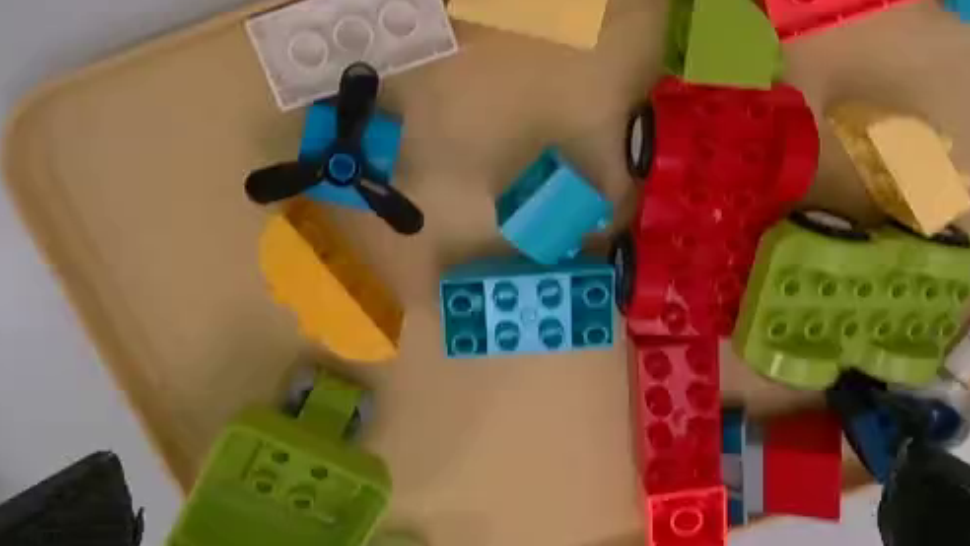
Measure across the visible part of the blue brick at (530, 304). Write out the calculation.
Actual size: about 6.3 cm
Endpoints: (440, 310), (613, 299)
Size in pixels = sqrt((613 - 440)^2 + (310 - 299)^2) = 173 px
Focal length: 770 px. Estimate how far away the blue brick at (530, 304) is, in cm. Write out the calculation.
Distance from the camera = focal length * actual size / size in pixels = 770 * 6.3 / 173 = 28.0 cm
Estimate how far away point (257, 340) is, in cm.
30.3
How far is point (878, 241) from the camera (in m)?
0.270
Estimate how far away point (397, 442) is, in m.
0.320
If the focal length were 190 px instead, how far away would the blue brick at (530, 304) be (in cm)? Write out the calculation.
Distance from the camera = focal length * actual size / size in pixels = 190 * 6.3 / 173 = 6.9 cm
